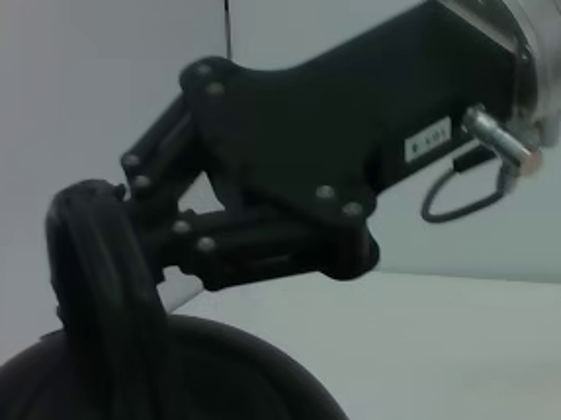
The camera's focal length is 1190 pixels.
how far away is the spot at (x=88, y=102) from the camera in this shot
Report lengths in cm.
74.4 cm
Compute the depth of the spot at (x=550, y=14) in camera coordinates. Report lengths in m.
0.358 m
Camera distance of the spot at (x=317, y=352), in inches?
29.8 in
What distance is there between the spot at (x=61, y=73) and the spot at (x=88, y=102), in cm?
3.4 cm
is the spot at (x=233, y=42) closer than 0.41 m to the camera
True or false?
False
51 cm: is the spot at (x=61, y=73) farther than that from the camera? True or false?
True
